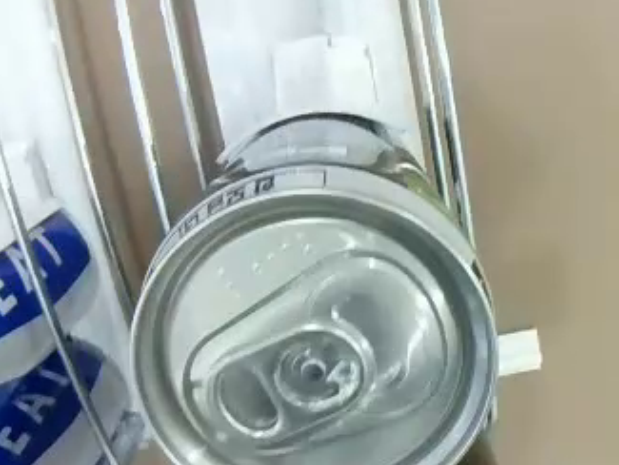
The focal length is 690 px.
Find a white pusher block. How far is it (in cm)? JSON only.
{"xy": [326, 79], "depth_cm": 21.6}
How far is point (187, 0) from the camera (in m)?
0.203
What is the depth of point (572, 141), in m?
0.236
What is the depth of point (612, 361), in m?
0.272
